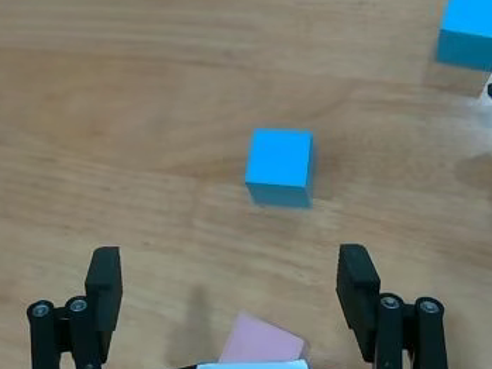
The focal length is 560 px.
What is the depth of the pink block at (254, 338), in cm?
23.9
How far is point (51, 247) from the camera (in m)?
0.321
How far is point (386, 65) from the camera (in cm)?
31.8
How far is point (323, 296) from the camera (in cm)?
26.7
